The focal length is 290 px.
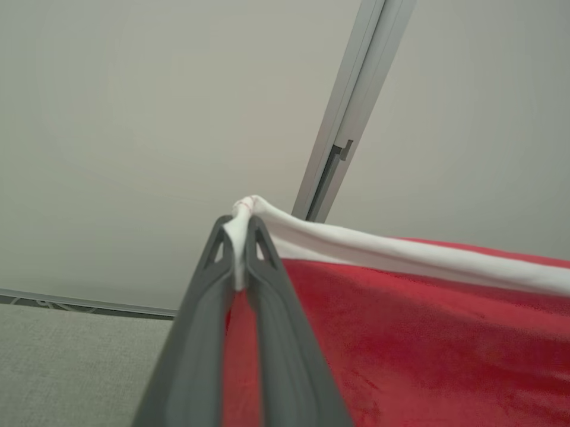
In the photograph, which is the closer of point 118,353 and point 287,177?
point 118,353

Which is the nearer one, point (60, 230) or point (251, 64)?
point (251, 64)

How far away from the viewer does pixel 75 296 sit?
0.530m

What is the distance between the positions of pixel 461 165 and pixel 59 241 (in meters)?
0.686

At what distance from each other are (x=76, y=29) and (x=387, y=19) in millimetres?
400

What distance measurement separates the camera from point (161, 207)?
46.1 cm

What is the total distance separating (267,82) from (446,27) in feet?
0.792

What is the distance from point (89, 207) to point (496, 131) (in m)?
0.649

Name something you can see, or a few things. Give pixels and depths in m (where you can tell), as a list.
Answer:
- grey vertical rail [349, 112]: 0.429 m
- garment [431, 331]

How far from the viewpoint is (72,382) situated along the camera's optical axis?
210mm

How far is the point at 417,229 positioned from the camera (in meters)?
0.537

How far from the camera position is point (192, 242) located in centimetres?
49.9

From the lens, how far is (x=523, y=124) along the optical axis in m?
0.465

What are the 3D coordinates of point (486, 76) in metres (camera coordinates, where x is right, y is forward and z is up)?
(0.279, 0.424, 0.190)

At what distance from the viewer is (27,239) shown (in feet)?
1.505

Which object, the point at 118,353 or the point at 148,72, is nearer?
the point at 118,353

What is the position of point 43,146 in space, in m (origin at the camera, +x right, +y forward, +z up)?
(-0.364, 0.389, 0.102)

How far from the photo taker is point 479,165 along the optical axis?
0.490 meters
